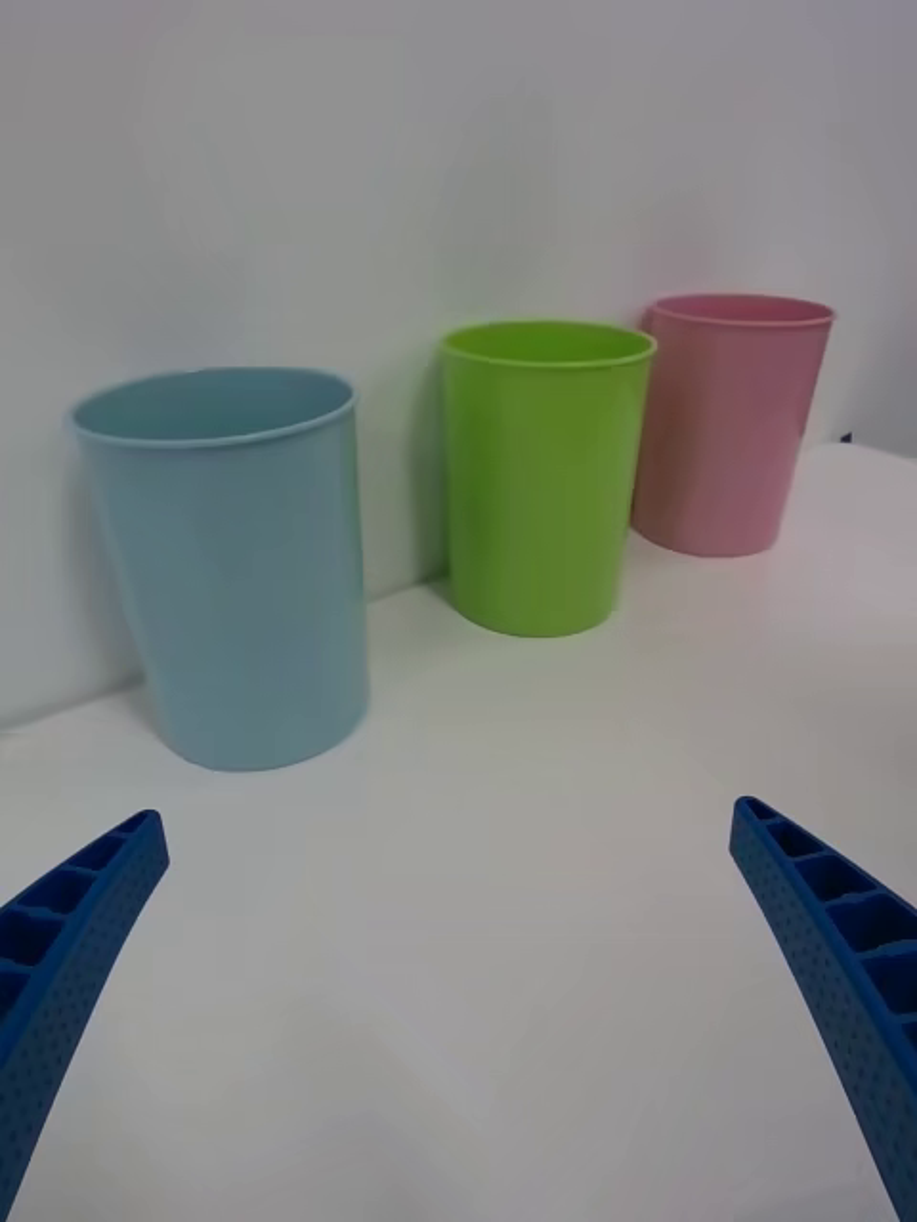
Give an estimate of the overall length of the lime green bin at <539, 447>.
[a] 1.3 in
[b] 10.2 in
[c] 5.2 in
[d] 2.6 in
[b] 10.2 in
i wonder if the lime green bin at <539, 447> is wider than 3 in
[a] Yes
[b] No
[a] Yes
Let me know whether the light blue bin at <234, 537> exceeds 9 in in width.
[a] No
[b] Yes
[a] No
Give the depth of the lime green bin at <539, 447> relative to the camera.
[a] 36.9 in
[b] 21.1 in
[b] 21.1 in
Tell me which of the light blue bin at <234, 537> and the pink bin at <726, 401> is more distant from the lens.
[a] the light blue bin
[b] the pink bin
[b] the pink bin
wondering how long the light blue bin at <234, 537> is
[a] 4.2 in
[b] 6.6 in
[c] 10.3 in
[c] 10.3 in
